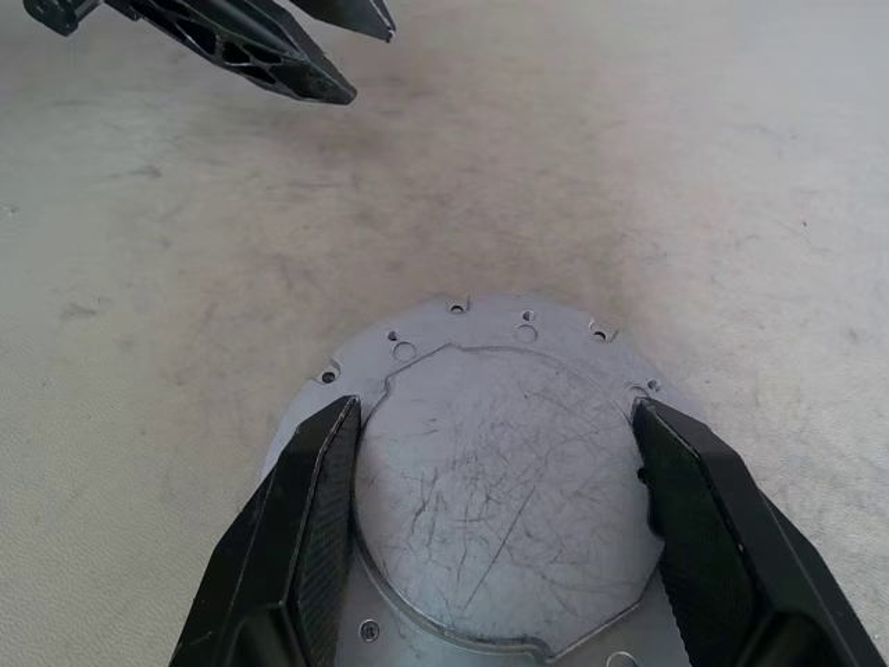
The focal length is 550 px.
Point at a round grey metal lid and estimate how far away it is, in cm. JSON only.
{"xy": [507, 541], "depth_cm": 9.0}
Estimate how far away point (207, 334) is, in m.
0.139
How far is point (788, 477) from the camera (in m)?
0.112
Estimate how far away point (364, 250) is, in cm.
15.5
